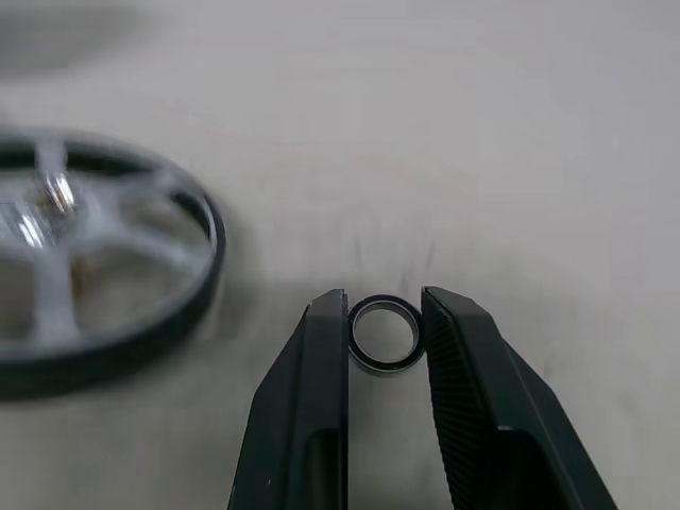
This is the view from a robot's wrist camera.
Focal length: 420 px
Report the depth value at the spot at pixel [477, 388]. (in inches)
approx. 2.5in
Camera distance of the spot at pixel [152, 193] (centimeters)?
approx. 12.2cm
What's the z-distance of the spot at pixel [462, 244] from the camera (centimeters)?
approx. 14.2cm
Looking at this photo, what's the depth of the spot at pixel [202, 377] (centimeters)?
approx. 10.2cm
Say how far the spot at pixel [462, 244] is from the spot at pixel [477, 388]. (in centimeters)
approx. 8.5cm
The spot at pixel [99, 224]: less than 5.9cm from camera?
no
